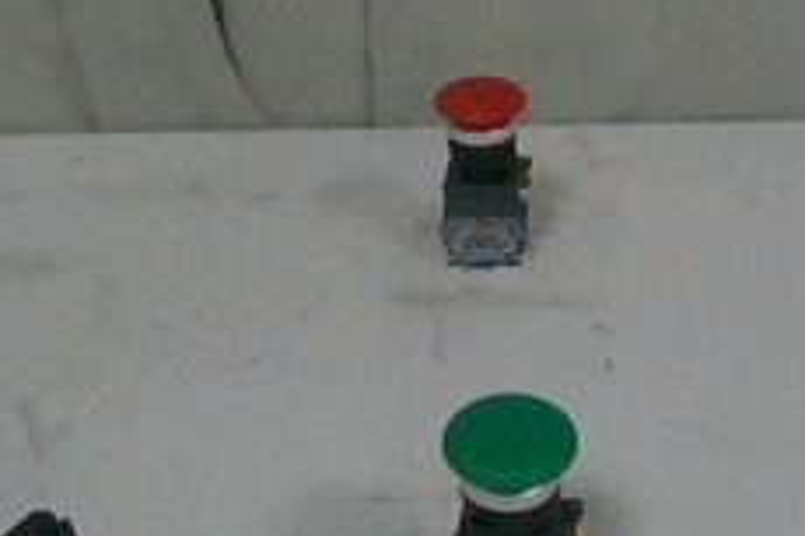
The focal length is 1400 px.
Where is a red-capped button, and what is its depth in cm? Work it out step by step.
Position in the image: (470, 103)
Opposite edges: (435, 103), (526, 103)
Span in the image = 526 - 435 = 91 px
True span ~ 3.7 cm
Distance = focal length * true span / span in the image = 1400 * 3.7 / 91 = 56.9 cm
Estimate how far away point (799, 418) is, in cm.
50.7
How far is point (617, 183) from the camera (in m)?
0.653
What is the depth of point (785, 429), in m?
0.501
